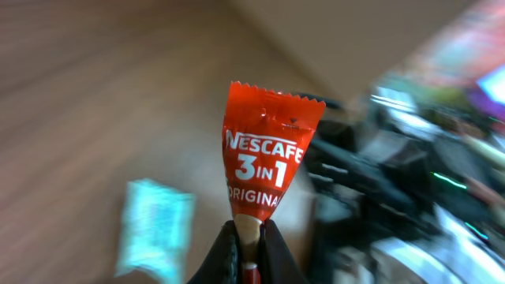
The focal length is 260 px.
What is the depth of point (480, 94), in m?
2.30
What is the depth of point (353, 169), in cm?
28.0
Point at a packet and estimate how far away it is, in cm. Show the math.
Pixel: (272, 118)
Opposite edges: (242, 251), (278, 93)
Size in pixels = √((278 − 242)² + (251 − 93)²) = 162 px
Real size ≈ 5.9 cm
Depth = focal length × real size / size in pixels = 260 × 5.9 / 162 = 9.5 cm
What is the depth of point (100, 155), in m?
0.34
